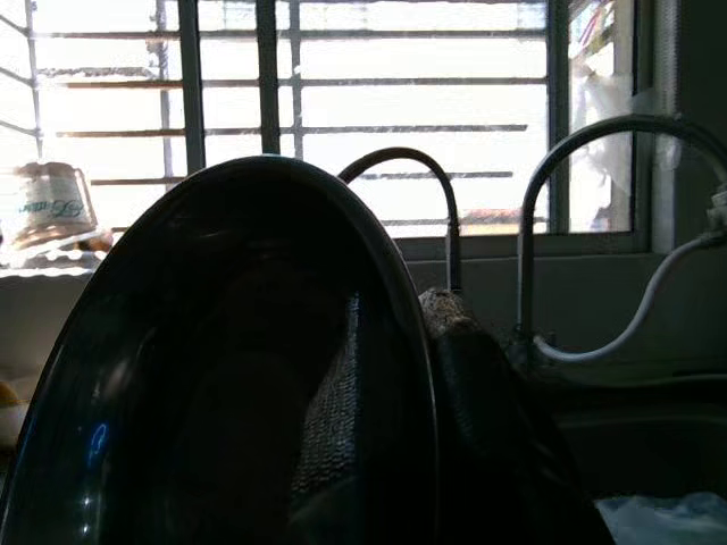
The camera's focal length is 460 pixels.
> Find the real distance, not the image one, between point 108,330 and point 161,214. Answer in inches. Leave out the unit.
2
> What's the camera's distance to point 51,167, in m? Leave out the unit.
0.64
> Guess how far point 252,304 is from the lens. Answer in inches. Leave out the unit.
7
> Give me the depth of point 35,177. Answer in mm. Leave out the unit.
633
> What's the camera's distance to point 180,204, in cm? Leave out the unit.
15
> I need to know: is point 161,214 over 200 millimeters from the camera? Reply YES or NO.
NO
